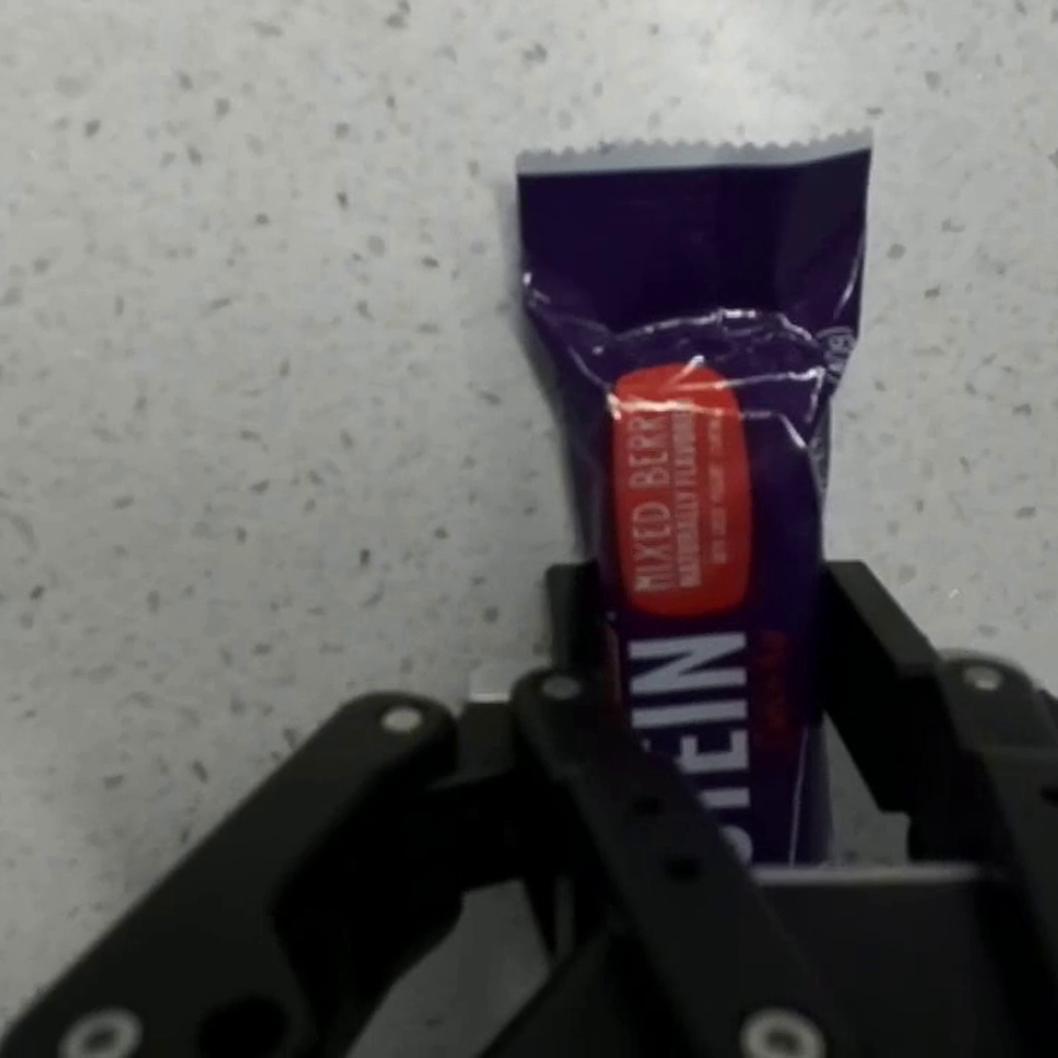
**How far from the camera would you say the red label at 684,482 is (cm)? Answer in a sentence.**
The red label at 684,482 has a depth from the camera of 15.1 cm.

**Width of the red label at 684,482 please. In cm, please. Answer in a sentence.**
For the red label at 684,482, the width is 1.9 cm.

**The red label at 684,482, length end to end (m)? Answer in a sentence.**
The longest measurement of the red label at 684,482 is around 0.036 m.

